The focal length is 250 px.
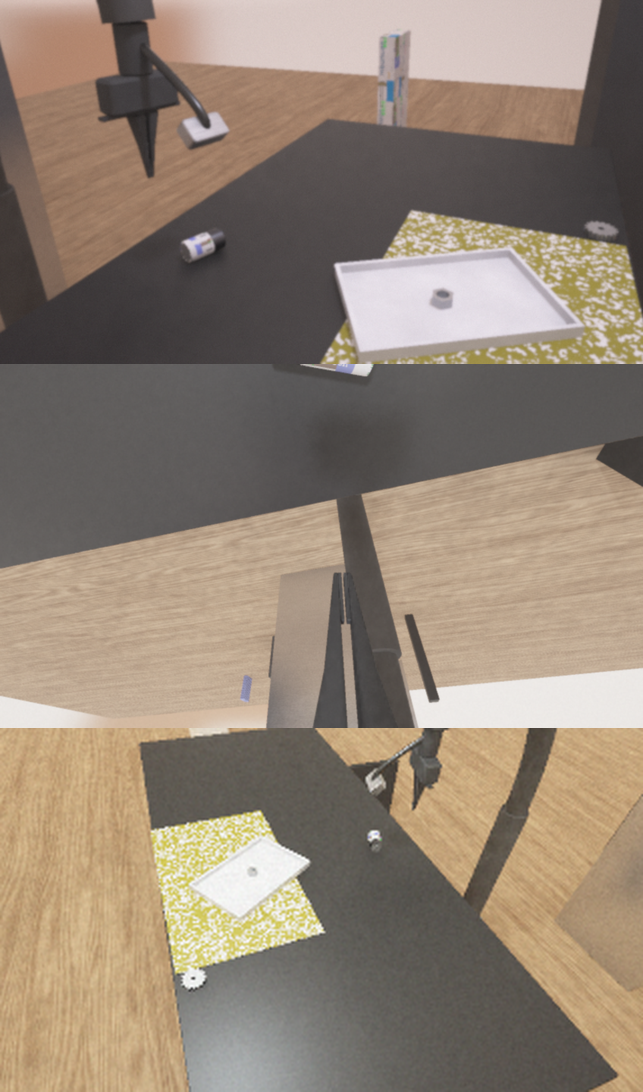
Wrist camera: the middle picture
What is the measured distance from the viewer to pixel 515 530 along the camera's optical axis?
4.066 feet

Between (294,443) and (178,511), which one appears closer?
(294,443)

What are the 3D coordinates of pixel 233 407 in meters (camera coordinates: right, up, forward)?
(-0.063, 0.098, 0.175)

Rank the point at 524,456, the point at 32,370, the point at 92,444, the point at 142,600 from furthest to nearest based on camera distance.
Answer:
the point at 142,600 → the point at 524,456 → the point at 92,444 → the point at 32,370

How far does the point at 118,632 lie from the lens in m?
1.88

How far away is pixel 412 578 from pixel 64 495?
152.7 cm

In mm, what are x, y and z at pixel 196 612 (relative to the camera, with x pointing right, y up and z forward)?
(-872, -469, 1717)

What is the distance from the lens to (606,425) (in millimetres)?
193

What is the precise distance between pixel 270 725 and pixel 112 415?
1.09 metres

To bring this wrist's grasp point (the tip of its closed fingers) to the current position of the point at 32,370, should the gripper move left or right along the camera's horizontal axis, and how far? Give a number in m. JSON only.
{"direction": "left", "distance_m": 0.194}

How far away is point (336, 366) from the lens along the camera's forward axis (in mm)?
137

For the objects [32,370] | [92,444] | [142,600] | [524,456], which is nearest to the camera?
[32,370]

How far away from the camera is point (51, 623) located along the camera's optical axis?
1.75 metres

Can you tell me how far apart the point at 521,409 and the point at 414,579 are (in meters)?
1.44

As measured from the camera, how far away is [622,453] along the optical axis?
0.87 m

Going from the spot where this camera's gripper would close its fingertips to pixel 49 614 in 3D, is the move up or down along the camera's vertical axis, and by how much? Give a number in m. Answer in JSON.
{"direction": "down", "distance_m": 0.448}

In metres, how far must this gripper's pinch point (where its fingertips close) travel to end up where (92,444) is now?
0.22

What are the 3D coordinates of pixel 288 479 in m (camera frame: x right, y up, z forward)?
(-0.029, 0.059, 0.218)

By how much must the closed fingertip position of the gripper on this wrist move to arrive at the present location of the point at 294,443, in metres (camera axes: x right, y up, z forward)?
(-0.033, 0.098, 0.054)

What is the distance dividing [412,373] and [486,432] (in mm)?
81

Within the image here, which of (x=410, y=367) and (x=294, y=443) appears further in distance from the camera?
(x=294, y=443)

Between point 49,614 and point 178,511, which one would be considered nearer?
point 178,511

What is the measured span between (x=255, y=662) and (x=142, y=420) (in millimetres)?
2659

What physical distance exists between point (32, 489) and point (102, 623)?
2.13 m

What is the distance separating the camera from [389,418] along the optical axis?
18.4cm

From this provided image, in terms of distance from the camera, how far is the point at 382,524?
117.7 centimetres

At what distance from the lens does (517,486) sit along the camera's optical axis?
41.23 inches
